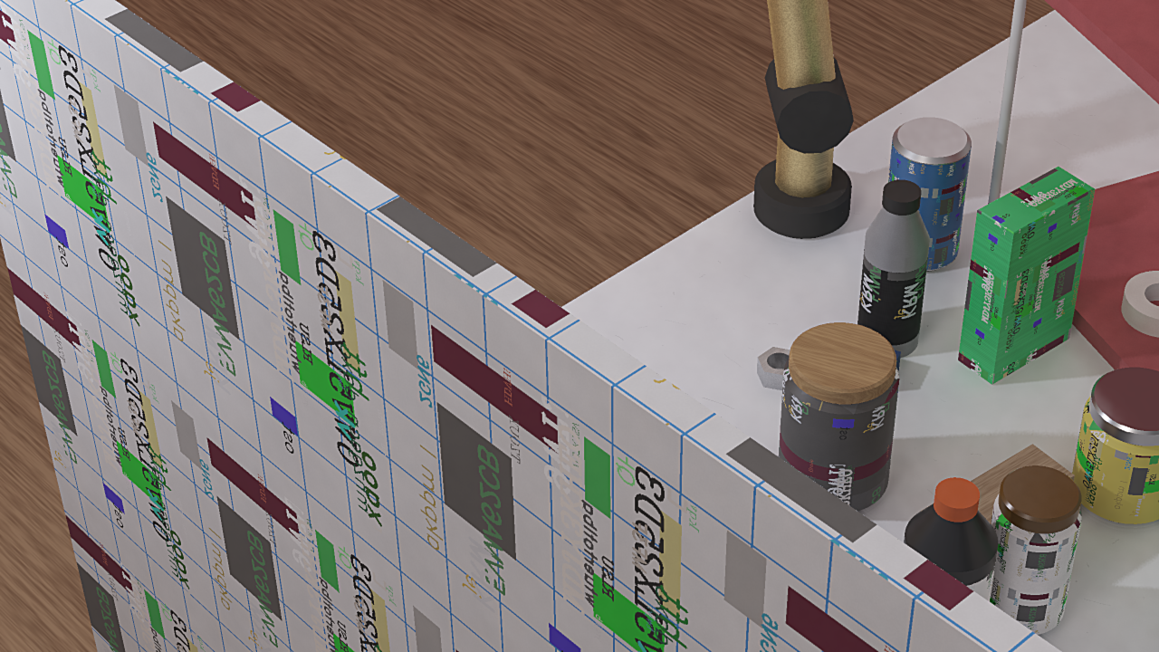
Tell me the distance from the viewpoint to the box at column 1024, row 273. I need it in metres.
Answer:
1.74 metres
Depth estimate for the can at column 938, row 177, please. I need it in metres.
Answer:
1.84 metres
the depth at the jar at column 840, row 410? I need it in metres.
Answer:
1.61 metres
What's the distance between the nut at column 770, row 367 and the jar at column 840, row 410? I need it in metres.
Answer:
0.18 metres
